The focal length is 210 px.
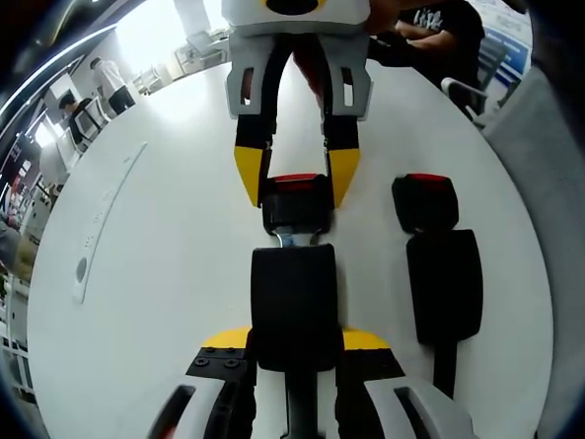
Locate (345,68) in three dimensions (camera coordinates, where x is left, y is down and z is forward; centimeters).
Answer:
(-3.5, -10.0, 10.9)

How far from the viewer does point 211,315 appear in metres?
0.134

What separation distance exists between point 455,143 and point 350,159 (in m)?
0.179

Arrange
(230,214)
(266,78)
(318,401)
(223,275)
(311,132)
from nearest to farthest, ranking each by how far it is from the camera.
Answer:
(318,401) < (266,78) < (223,275) < (230,214) < (311,132)

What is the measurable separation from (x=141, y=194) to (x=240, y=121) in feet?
0.590

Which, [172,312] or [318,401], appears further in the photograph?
[172,312]

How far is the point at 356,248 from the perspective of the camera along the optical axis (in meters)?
0.145

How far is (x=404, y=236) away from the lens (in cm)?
14.4

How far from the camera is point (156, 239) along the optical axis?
0.576 feet

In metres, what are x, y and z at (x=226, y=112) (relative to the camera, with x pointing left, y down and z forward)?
(0.099, -0.161, 0.274)

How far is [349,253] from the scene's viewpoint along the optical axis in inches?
5.68

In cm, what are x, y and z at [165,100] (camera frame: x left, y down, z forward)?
(32.5, -31.0, 39.9)

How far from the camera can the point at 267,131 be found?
0.442 ft

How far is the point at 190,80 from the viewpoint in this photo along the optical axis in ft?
1.458

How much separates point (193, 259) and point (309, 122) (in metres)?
0.192

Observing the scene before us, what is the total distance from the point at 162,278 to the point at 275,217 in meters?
0.116

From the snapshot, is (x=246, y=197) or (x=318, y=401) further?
(x=246, y=197)

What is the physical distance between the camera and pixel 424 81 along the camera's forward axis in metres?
0.286

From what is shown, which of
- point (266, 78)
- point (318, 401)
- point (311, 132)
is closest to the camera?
point (318, 401)

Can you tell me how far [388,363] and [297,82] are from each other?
374mm

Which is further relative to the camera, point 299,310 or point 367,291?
point 367,291

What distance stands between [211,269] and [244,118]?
0.115m

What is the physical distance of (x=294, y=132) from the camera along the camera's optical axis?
0.725 ft
